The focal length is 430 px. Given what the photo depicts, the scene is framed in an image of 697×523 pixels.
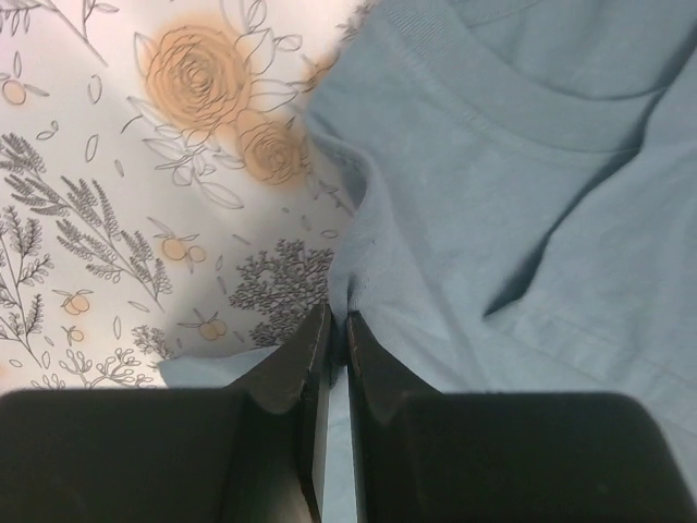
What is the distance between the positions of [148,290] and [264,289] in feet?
0.19

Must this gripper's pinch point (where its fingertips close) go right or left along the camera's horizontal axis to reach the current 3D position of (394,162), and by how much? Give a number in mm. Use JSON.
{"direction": "right", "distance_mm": 25}

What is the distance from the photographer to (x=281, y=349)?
0.334ft

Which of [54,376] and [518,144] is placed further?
[54,376]

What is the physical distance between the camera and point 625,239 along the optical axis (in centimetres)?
20.1

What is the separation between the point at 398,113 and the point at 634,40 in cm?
9.8

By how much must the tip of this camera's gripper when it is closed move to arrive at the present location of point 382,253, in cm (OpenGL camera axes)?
(1.9, 2.3, -3.2)

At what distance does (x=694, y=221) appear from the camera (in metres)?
0.20

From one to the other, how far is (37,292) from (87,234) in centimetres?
4.5

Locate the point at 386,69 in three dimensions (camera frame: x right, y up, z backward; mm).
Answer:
(18, 77, -168)

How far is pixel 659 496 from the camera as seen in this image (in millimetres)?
29

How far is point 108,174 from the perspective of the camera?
0.19m

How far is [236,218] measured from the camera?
19.8cm

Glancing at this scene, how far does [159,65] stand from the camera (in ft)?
0.56

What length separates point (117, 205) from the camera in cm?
19.4

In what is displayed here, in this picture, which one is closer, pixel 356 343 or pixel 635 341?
pixel 356 343

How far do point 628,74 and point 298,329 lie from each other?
0.17 m

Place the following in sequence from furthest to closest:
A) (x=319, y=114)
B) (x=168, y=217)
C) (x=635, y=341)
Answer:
(x=635, y=341) > (x=168, y=217) > (x=319, y=114)

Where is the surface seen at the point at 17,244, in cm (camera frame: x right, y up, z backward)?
(-15.4, 1.0, -20.1)

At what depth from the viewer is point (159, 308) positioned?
217mm

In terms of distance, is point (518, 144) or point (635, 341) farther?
point (635, 341)

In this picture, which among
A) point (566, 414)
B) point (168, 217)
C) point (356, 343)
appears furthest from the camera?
point (168, 217)

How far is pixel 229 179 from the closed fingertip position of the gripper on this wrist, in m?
0.09

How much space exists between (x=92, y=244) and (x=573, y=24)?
0.23 meters

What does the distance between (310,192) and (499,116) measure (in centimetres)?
8.7

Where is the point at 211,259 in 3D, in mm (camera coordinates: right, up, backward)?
(-62, 3, -206)

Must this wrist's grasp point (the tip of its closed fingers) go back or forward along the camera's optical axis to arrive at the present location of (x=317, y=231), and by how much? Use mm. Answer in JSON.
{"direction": "forward", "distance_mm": 52}
